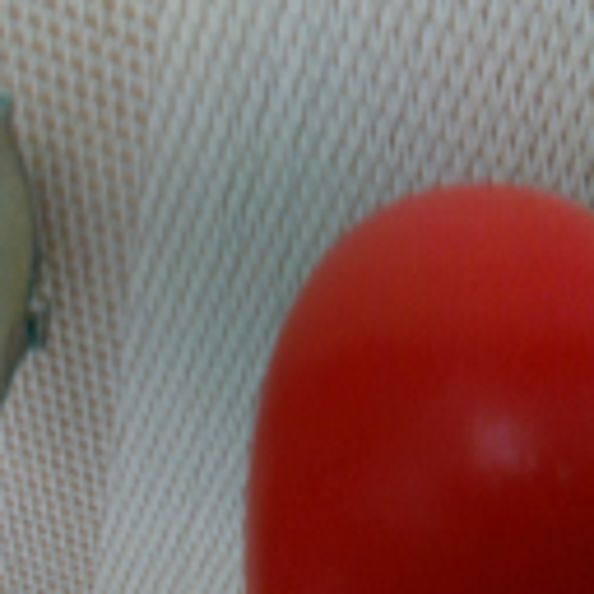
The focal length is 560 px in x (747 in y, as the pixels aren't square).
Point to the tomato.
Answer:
(443, 396)

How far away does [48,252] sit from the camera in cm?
7.4
